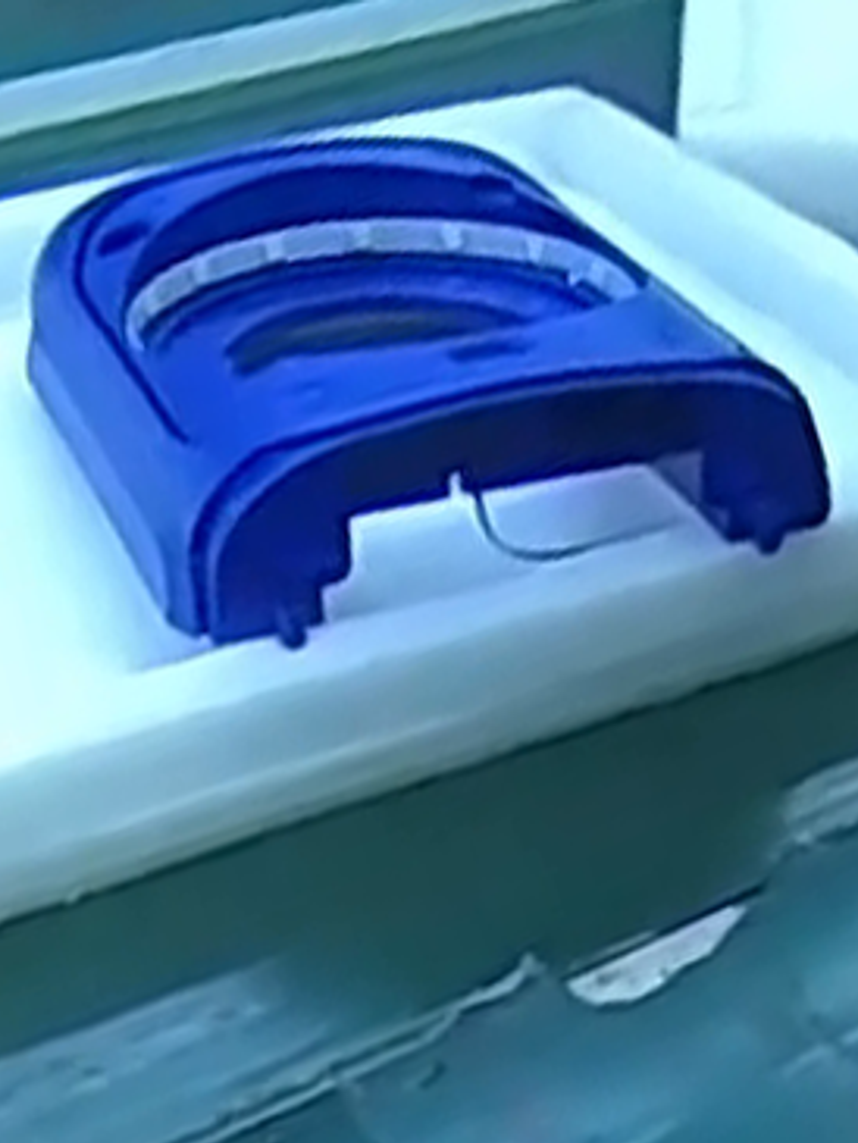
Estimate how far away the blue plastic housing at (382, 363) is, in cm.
65.5
